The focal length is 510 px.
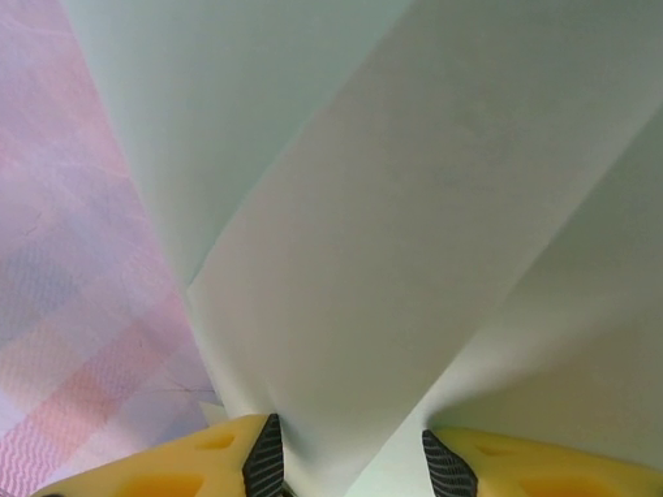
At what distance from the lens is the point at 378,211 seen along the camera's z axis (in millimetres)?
63

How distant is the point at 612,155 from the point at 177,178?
0.060 m

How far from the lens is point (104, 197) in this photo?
0.095 metres

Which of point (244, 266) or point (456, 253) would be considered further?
point (244, 266)

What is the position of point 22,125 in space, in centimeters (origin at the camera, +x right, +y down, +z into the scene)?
(-5.6, -2.2, 9.4)

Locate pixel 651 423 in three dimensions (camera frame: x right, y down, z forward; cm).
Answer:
(4.1, 2.2, 6.3)

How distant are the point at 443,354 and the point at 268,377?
0.038m

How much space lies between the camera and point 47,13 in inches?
2.87

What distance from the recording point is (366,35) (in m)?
0.051

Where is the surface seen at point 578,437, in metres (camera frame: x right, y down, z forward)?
(0.035, 0.027, 0.071)

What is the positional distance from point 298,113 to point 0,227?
4.07 inches

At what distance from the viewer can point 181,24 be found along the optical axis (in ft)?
0.203

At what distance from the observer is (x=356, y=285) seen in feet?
0.239

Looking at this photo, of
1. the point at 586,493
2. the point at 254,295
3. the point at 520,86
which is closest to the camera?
the point at 520,86

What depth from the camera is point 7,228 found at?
127 mm

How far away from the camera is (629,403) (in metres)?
0.063

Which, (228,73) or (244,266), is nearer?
(228,73)

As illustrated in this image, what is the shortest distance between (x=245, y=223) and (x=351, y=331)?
0.076ft

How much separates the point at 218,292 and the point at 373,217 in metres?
0.040

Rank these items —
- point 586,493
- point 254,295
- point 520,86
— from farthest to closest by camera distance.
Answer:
point 254,295, point 586,493, point 520,86

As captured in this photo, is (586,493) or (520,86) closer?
(520,86)

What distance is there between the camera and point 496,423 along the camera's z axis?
3.09 inches
